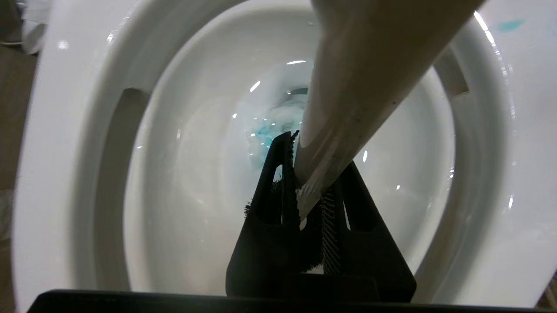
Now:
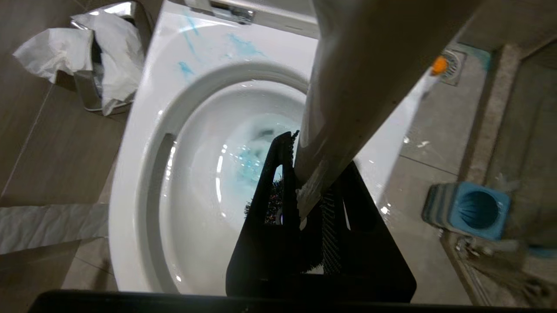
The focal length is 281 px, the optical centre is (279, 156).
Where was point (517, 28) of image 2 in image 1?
out of view
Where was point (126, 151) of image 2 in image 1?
[44, 127]
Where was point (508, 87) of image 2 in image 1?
out of view
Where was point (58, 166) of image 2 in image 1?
out of view
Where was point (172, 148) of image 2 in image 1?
[142, 119]
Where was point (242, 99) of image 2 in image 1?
[268, 31]
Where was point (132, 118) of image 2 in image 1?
[50, 59]
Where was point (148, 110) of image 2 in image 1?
[82, 42]
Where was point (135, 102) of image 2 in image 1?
[53, 24]
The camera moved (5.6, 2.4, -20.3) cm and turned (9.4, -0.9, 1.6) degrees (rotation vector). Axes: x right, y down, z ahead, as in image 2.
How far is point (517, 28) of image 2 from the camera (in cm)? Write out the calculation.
In image 1: out of view, so can't triangulate
Depth: about 68.8 cm
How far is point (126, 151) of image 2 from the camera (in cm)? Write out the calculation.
In image 1: (44, 127)
Lens distortion: small
Corrected for the turn = (44, 127) rotated by (-9.4, 0.9, -1.6) degrees = (52, 180)
Disparity in x = 52 - 126 = -74 px
Pixels from centre = 52 - 279 = -227 px
Depth = (focal length * move right - pixels from centre * move ahead) / disparity = (281 * 5.6 - (-227) * (-20.3)) / (-74) = (1573.6 - 4608.1) / (-74) = -3034.5 / (-74) = 41.0 cm
